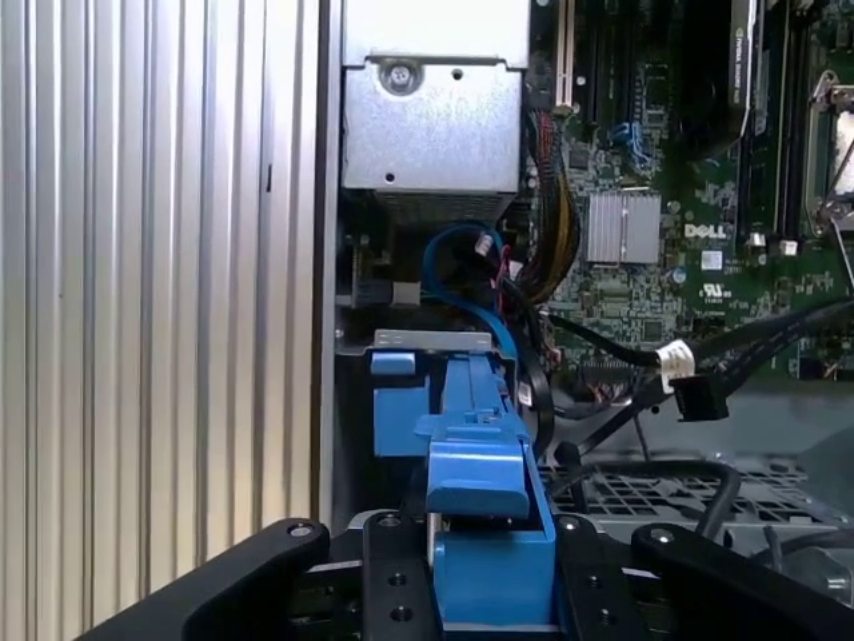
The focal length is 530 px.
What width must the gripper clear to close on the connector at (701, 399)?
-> 1.5cm
